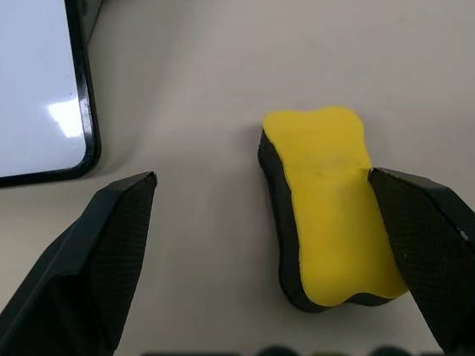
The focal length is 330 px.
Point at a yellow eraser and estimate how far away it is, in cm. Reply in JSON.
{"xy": [336, 258], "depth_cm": 9.1}
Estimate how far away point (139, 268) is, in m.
0.089
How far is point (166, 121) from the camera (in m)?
0.145
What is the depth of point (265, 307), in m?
0.106
